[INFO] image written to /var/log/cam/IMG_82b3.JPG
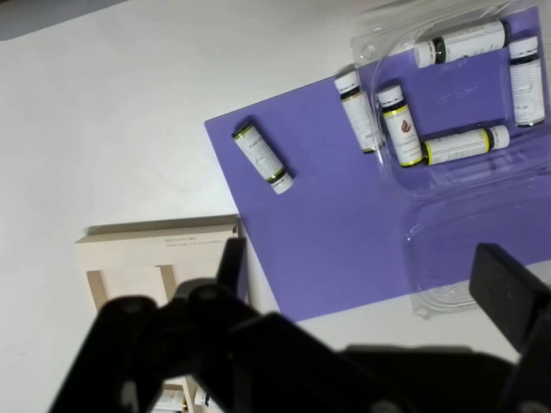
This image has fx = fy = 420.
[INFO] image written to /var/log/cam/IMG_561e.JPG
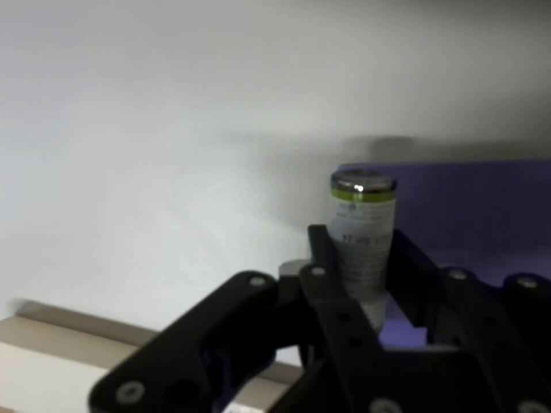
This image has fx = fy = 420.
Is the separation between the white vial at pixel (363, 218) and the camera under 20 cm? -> Yes.
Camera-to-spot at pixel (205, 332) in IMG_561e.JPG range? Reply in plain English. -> 9.8 cm or so.
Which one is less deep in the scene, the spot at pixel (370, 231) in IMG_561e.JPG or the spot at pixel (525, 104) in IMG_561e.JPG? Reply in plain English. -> It looks like the spot at pixel (370, 231) in IMG_561e.JPG is nearer.
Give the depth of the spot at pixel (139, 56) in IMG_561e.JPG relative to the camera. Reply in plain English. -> 19.8 cm.
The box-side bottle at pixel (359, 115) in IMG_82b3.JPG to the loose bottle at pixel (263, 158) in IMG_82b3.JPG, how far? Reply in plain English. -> I get 10.4 cm.
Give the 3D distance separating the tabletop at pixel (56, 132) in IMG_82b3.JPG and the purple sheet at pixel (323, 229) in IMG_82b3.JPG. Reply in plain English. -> They're about 30.9 cm apart.
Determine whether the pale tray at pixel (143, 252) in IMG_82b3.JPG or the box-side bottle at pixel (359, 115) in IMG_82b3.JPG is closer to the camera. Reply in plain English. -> The box-side bottle is closest.
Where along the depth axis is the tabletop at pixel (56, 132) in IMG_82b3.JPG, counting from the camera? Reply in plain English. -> 45.8 cm.
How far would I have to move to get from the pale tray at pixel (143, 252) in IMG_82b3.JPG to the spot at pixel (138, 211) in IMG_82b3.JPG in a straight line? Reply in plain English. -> I get 4.9 cm.
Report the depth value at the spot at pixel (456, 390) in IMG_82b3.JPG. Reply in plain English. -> About 8.4 cm.
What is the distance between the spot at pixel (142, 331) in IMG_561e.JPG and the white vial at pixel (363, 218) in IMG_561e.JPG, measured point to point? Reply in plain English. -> roughly 14.3 cm
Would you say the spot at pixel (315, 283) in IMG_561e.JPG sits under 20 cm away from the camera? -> Yes.
